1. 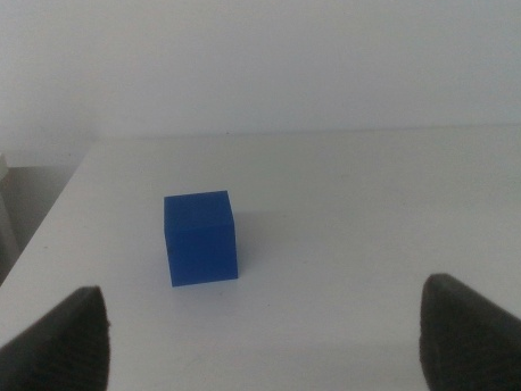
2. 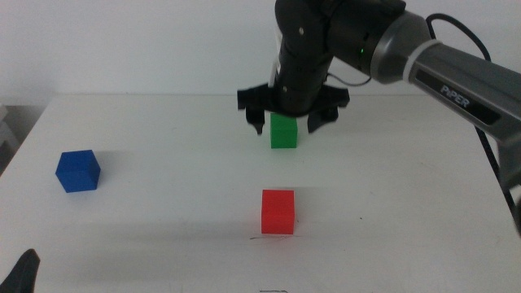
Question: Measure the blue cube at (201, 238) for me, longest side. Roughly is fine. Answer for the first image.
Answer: 0.07 metres

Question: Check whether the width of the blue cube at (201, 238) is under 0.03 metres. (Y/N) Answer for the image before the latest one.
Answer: N

